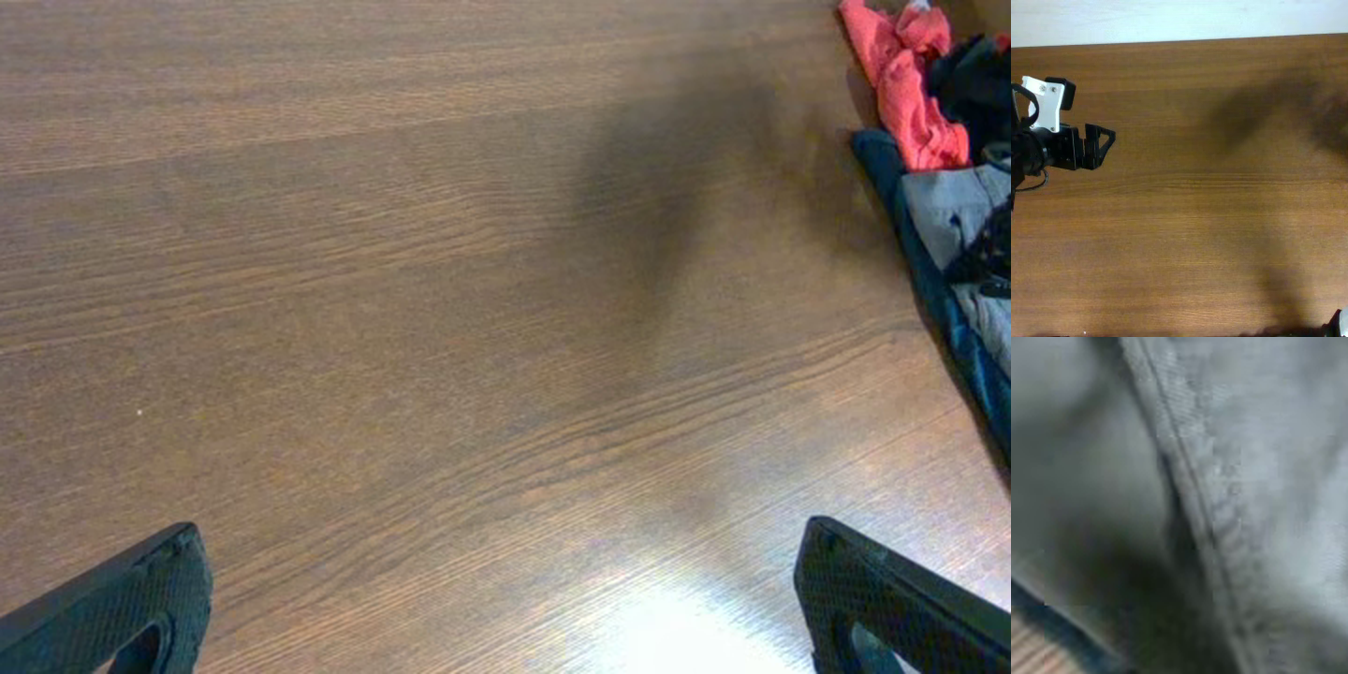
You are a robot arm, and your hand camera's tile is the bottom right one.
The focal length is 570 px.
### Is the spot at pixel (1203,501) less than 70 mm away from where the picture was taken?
no

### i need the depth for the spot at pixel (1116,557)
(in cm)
10.6 cm

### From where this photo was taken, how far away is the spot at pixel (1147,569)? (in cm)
10.5 cm

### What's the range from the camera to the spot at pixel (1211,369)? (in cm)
10.1 cm

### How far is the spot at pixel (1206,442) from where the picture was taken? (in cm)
10.2 cm

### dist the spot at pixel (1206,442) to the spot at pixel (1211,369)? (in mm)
13 mm

